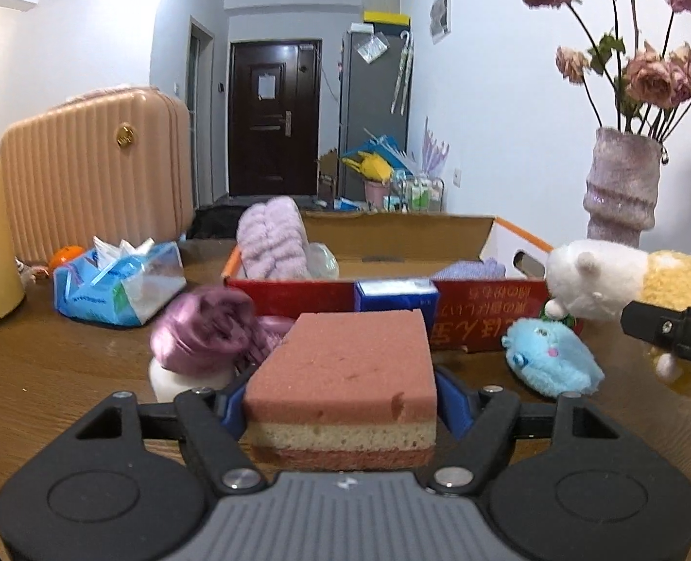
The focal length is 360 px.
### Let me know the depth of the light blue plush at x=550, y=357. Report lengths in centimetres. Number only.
23.2

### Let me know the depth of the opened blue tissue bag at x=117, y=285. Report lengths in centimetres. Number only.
30.5

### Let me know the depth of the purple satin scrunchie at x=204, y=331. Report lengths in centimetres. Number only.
19.3

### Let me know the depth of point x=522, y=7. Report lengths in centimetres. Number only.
95.6

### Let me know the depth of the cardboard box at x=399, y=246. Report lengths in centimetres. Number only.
49.2

